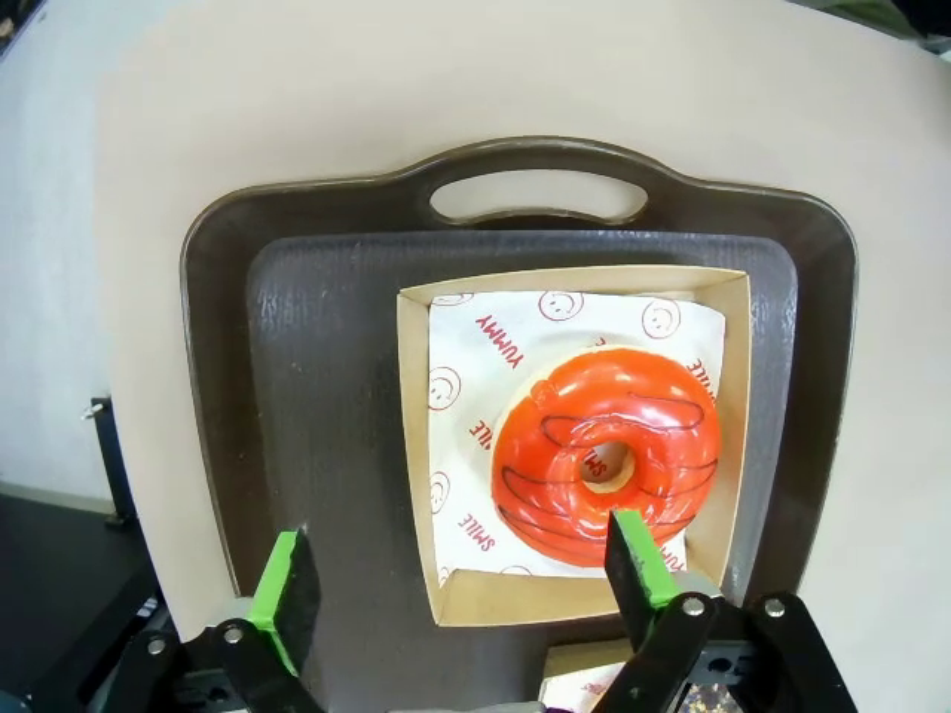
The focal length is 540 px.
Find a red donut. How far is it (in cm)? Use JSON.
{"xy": [632, 397], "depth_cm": 19.0}
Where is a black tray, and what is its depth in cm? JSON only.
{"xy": [324, 404], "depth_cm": 23.2}
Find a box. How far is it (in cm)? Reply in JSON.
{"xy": [473, 597], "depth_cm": 22.3}
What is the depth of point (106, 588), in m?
0.89
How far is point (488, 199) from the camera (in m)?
0.21
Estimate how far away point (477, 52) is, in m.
0.20
